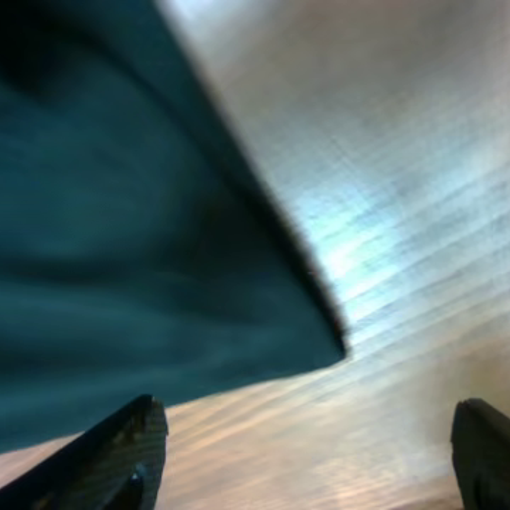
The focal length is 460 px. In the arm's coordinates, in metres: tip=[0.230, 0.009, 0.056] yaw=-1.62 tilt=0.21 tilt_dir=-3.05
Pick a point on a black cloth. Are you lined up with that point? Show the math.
Black cloth: at (82, 275)
Spot straight below the gripper: (302, 231)
Error right in the picture ~ -0.078 m
Error up in the picture ~ -0.019 m
Picture right, in the arm's axes = (cos(yaw), sin(yaw)) = (cos(-1.62), sin(-1.62)) = (-0.049, -0.999)
Picture up, in the arm's axes = (-sin(yaw), cos(yaw)) = (0.999, -0.049)
Move = error right * picture right + error up * picture up = -0.078 * (-0.049, -0.999) + (-0.019) * (0.999, -0.049) = (-0.015, 0.079) m
Target = tip + move = (0.230, 0.009) + (-0.015, 0.079) = (0.215, 0.088) m
Length of the move = sqrt((-0.015)**2 + 0.079**2) = 0.080 m
Lined up (within 0.02 m)? 0.080 >= 0.02, so no
